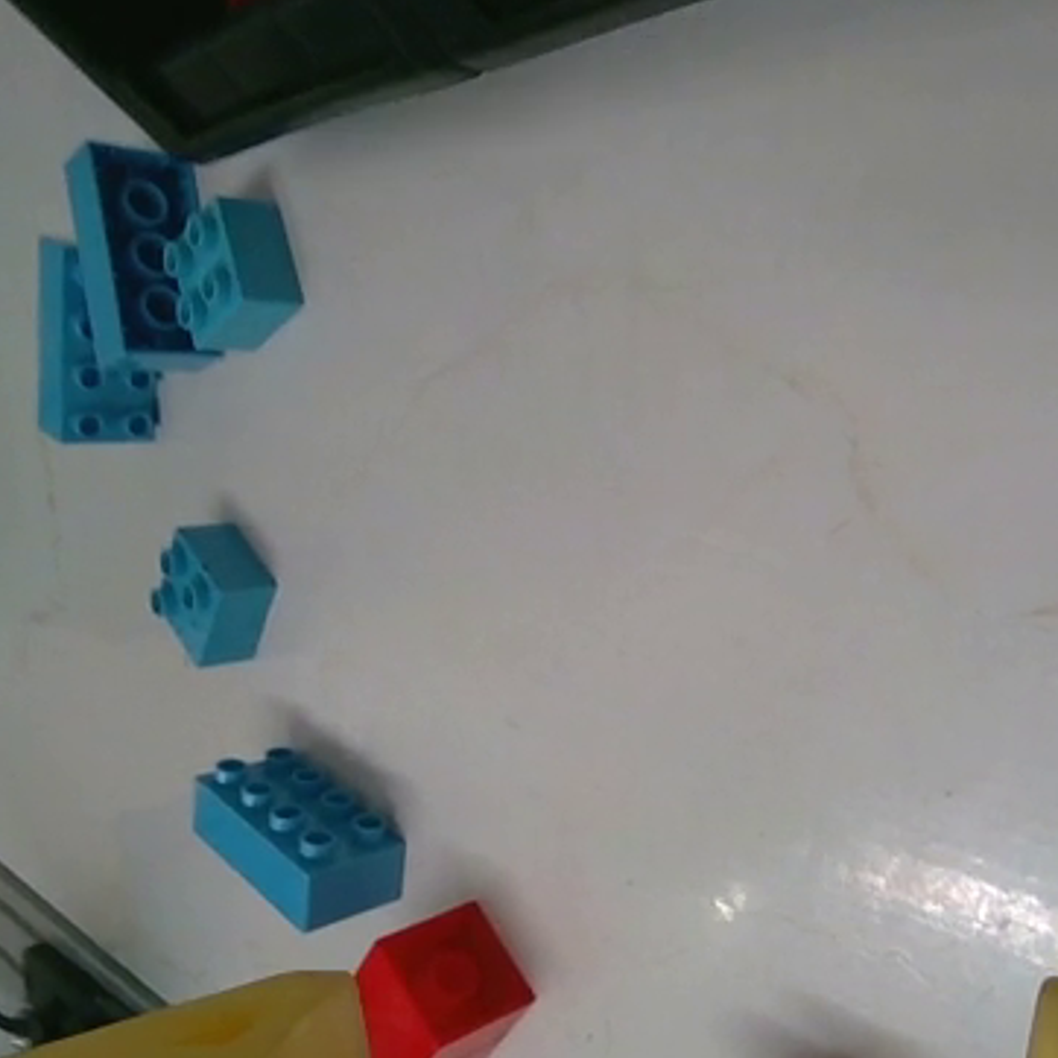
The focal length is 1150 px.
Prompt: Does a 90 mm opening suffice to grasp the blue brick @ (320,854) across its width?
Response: Yes

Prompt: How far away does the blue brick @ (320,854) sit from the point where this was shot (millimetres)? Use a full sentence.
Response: The blue brick @ (320,854) sits 309 mm from the camera.

